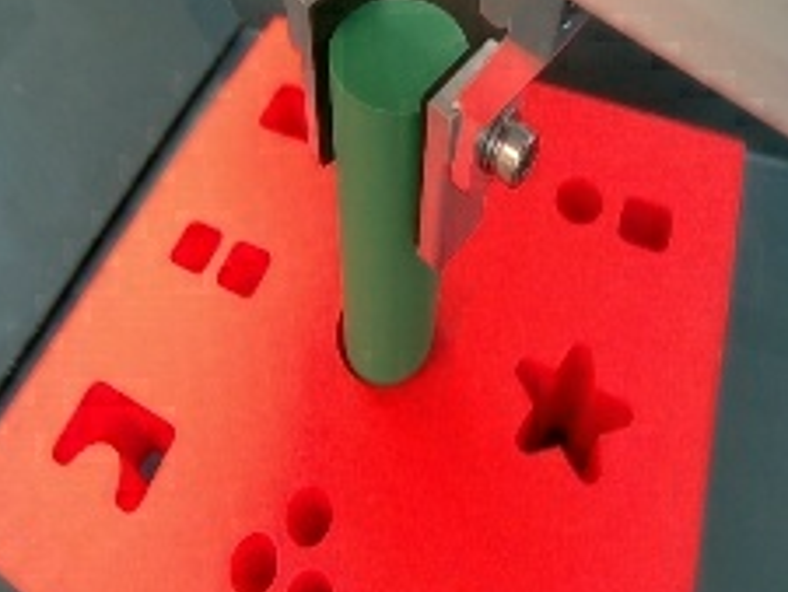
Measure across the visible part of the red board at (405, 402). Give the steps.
Physical size ≈ 23.4 cm
Opposite edges: (42, 357), (709, 440)
Apparent size = √((709 − 42)² + (440 − 357)²) = 672 px
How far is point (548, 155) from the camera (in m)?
0.22
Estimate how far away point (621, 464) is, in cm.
16.5
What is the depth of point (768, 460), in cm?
20.8
